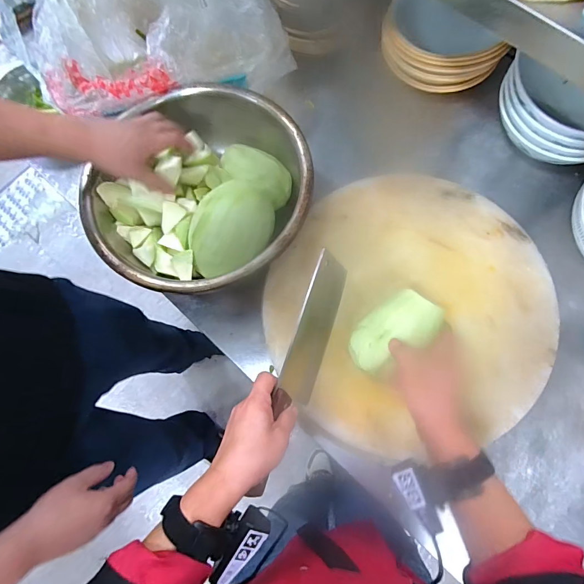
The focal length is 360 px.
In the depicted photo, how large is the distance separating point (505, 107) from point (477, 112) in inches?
4.18

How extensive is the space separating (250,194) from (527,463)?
58.1cm

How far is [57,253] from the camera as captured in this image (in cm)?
175.6

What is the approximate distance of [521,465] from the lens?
51.0 centimetres

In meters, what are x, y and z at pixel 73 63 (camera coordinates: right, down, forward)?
(-0.349, -0.371, 0.641)

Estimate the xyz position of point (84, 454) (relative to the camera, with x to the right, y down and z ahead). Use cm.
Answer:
(-33.3, 26.7, 62.7)

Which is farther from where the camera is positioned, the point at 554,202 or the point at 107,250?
the point at 554,202

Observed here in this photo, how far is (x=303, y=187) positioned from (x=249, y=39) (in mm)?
286

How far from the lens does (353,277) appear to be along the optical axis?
1.775 feet

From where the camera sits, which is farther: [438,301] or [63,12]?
[63,12]

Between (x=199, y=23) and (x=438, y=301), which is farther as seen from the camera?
(x=199, y=23)

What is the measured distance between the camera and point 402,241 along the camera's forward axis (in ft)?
1.770

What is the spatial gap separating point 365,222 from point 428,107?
14.07 inches

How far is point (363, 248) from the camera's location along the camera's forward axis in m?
0.541

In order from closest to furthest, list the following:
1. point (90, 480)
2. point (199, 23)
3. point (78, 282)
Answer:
point (90, 480) < point (199, 23) < point (78, 282)

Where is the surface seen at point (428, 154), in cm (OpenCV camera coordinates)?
(27.3, -27.2, 69.6)

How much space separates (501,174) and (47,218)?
6.167 feet

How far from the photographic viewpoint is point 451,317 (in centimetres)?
50.2

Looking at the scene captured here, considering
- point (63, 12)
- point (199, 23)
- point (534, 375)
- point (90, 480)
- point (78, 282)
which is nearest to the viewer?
point (534, 375)

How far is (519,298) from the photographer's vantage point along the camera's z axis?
0.491 metres

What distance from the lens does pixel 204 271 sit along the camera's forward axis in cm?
59.0

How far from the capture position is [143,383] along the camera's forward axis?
704 millimetres

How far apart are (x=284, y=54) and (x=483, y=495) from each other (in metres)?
0.742
